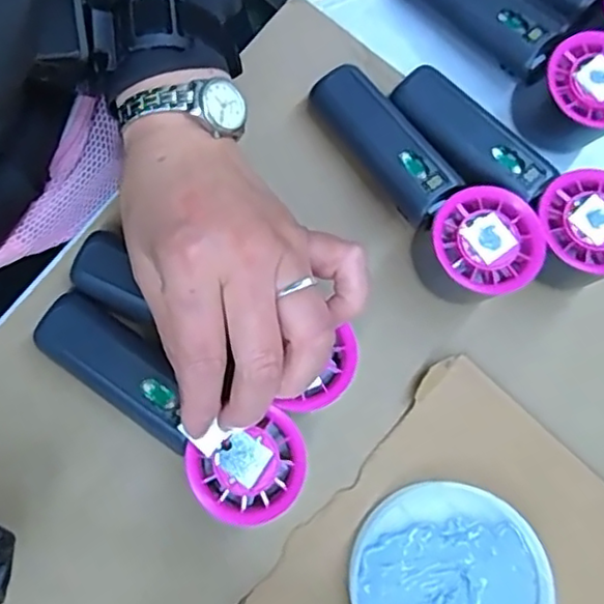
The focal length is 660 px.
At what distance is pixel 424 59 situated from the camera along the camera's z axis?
16.65 inches

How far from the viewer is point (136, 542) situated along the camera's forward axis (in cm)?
37.0

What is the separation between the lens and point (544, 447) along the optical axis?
1.316 feet

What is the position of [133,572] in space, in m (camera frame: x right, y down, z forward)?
(-0.094, 0.142, 0.366)

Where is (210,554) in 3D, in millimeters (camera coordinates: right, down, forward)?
(-53, 132, 371)

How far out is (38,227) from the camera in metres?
0.409

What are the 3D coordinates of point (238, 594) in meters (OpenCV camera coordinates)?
(-0.037, 0.150, 0.367)

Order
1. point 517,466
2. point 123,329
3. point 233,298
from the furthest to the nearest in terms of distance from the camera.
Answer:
point 517,466
point 123,329
point 233,298

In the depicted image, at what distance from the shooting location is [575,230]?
0.366 m

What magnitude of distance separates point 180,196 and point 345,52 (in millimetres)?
192

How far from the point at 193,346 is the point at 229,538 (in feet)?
0.480

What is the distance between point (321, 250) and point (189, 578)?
0.642ft

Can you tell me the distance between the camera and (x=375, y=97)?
37.8cm

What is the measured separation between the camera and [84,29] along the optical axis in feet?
1.014

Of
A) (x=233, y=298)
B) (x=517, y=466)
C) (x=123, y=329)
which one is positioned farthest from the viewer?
(x=517, y=466)

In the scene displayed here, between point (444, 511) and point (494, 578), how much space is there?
0.040m

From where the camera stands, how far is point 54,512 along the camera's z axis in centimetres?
36.4

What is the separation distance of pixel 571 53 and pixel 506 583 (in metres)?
0.291

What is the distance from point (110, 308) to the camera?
34.6 cm

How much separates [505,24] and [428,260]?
0.148 meters

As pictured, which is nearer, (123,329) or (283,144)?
(123,329)

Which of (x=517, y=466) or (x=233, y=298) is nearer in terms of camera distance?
(x=233, y=298)
